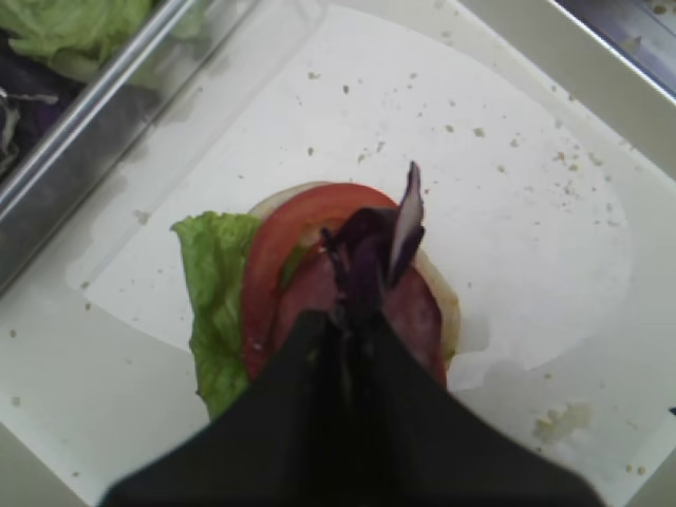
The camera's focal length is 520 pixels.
**Tell me if pixel 596,68 is nearer to the camera than 400 mm.
Options: No | Yes**
Yes

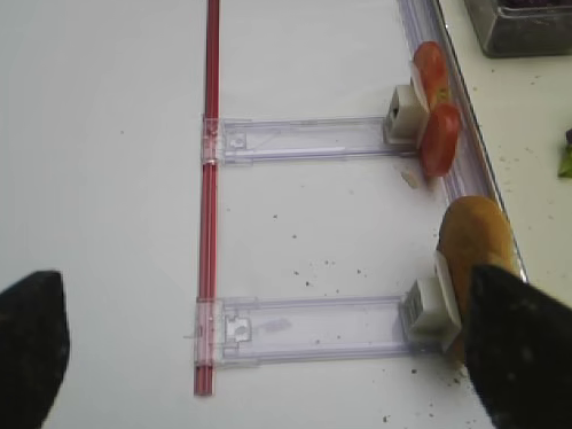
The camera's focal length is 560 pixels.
**Tell me if pixel 76,100 is nearer to the camera than 900 mm.
Options: No | Yes**
Yes

